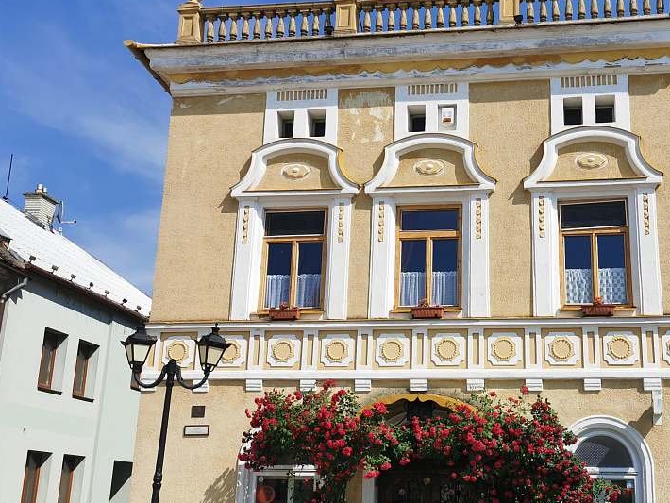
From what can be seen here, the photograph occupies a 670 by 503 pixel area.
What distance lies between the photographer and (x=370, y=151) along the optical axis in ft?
49.9

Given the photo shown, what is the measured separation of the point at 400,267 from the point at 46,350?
12.2 m

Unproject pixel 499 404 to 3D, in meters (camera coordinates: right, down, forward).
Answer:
(2.43, 2.26, 13.04)

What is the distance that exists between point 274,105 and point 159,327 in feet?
14.1

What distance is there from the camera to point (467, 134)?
1486cm

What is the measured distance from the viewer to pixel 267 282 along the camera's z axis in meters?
15.2

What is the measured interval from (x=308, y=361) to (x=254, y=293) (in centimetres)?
158

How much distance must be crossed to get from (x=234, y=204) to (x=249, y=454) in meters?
4.37

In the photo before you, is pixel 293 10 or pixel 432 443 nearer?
pixel 432 443

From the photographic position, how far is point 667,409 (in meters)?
12.8

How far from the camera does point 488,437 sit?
12251 millimetres

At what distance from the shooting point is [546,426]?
12309 mm

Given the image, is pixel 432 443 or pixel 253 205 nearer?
pixel 432 443

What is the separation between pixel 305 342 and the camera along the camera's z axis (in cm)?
1444

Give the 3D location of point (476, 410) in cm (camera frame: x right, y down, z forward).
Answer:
(207, 235, 1301)

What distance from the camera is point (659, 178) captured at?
1370 cm

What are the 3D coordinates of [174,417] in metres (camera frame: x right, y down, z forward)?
(-2.55, 2.66, 14.71)

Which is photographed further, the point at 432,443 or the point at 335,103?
the point at 335,103

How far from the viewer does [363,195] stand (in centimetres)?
1499

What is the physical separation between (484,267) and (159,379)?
17.1ft

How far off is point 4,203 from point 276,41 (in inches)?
602
